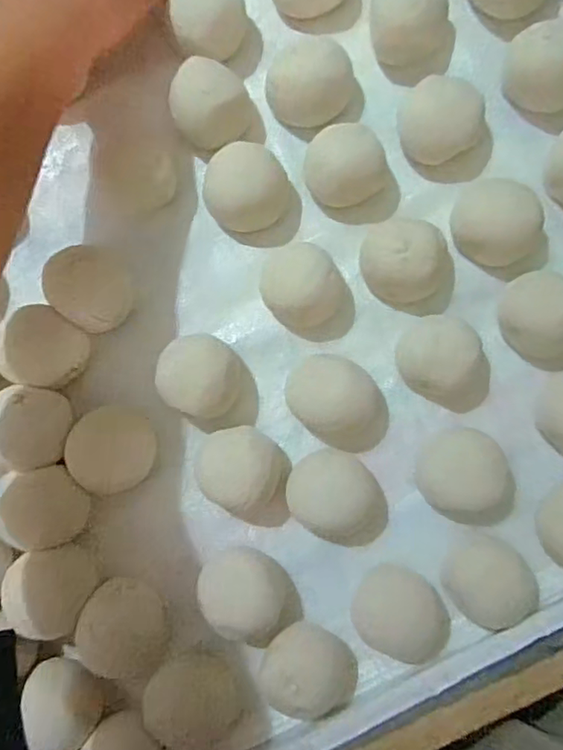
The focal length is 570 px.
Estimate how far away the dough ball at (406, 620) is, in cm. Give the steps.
Opposite edges: (402, 566), (402, 662)
Real span ≈ 6.5 cm
Span in the image = 662 - 566 = 96 px
Depth = focal length · real span / span in the image = 570 · 6.5 / 96 = 38.6 cm
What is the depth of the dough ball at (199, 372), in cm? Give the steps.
Opposite edges: (155, 377), (241, 377)
Real span ≈ 5.7 cm
Span in the image = 241 - 155 = 86 px
Depth = focal length · real span / span in the image = 570 · 5.7 / 86 = 37.8 cm
